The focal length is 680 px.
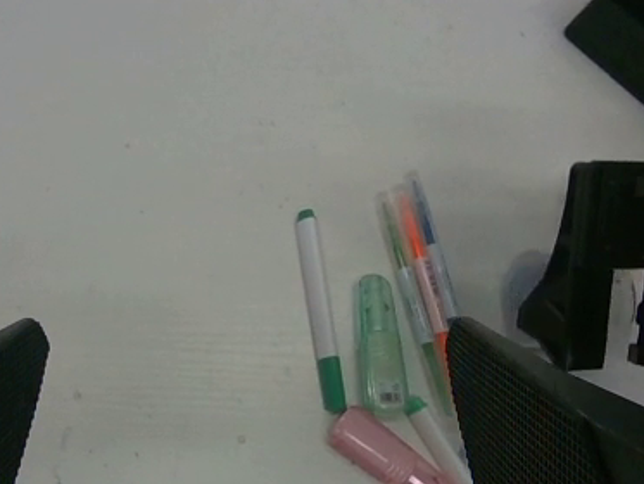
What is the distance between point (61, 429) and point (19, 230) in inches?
4.55

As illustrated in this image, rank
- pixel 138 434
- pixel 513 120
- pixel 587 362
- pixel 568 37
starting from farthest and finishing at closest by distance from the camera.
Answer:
pixel 568 37 → pixel 513 120 → pixel 138 434 → pixel 587 362

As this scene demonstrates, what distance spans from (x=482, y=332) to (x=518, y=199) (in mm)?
353

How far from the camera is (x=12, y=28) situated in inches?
16.44

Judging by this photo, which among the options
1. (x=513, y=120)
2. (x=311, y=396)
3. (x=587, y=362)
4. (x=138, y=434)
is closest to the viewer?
(x=587, y=362)

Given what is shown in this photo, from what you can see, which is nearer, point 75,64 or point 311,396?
point 311,396

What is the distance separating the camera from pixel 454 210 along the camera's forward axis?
1.488 ft

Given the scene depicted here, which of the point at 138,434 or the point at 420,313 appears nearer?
the point at 138,434

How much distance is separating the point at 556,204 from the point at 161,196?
0.269m

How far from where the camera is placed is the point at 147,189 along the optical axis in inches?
15.88

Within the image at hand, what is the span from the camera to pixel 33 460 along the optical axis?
0.336 meters

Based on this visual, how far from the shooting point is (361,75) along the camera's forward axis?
472 mm

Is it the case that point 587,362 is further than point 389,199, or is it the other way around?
point 389,199

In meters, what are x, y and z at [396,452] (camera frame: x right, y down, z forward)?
(0.041, 0.117, 0.376)

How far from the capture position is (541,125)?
497 mm

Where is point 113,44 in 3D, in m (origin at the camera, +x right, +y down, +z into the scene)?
(-0.136, -0.129, 0.432)

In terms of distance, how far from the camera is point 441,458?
387 mm

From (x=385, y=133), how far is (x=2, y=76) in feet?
0.815

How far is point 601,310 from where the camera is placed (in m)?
0.326

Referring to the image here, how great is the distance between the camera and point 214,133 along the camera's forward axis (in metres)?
0.428

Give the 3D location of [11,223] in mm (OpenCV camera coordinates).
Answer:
(-179, -11, 375)

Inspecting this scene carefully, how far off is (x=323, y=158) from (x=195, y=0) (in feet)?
0.466

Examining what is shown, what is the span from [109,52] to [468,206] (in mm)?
256
